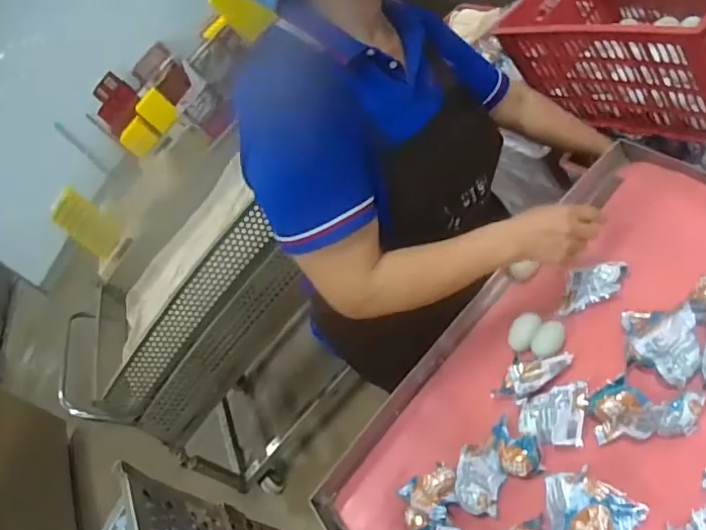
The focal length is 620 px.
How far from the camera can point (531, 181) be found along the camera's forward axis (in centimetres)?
135.9

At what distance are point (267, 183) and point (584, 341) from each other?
0.486 metres

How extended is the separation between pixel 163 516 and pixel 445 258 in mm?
469

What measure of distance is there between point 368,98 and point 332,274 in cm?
22.8

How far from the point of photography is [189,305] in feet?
6.341

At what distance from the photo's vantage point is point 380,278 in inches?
31.27

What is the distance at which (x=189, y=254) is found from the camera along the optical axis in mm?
2786

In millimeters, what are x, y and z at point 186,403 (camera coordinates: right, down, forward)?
(-643, 474, 2243)

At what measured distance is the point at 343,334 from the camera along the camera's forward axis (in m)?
1.054

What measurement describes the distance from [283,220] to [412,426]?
41.5cm

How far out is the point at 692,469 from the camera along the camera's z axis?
0.624m

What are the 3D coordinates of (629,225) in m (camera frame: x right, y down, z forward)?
(0.414, -0.070, 0.881)

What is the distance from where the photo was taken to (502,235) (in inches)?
30.48

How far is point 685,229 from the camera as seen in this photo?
816 millimetres

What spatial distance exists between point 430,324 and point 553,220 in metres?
0.287

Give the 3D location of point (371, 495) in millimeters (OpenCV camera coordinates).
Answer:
(20, 369, 970)

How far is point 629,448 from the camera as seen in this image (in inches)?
27.16
